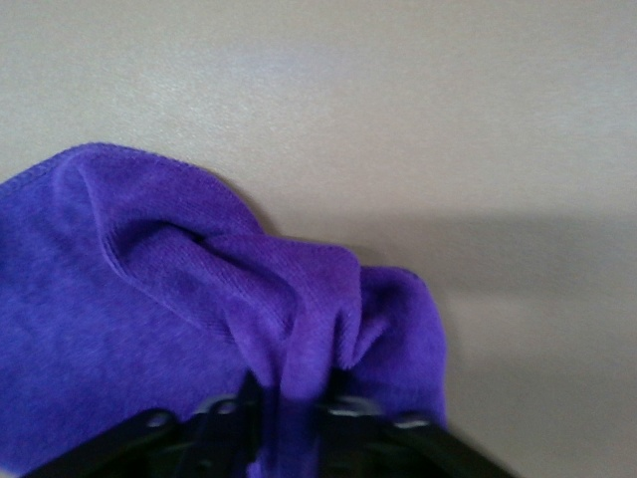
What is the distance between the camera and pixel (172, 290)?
134 mm
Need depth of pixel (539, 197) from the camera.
140 mm
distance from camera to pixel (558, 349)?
148 mm
